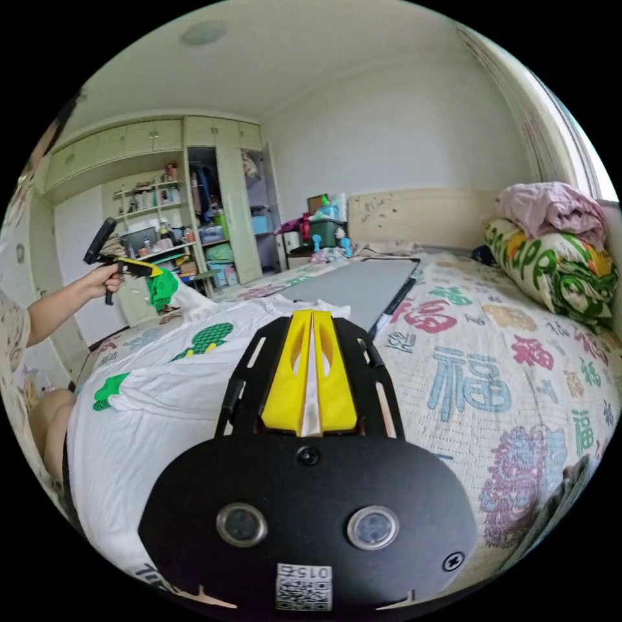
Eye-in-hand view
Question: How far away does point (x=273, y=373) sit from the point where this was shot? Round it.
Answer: around 8 centimetres

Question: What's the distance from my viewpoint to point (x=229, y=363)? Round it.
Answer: around 34 centimetres

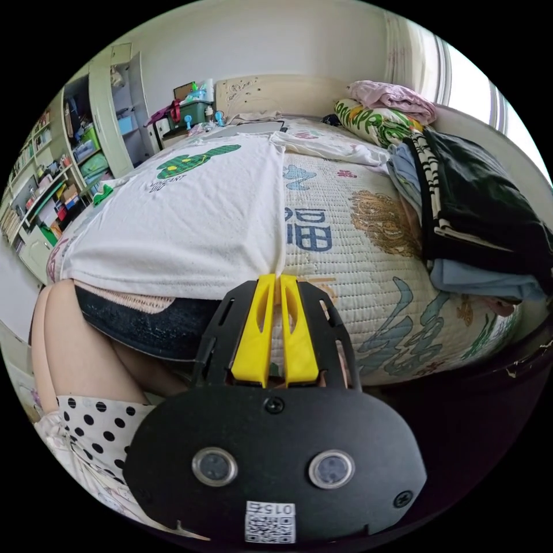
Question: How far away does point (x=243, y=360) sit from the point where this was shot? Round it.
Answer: around 6 centimetres

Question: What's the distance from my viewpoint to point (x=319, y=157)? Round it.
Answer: around 39 centimetres

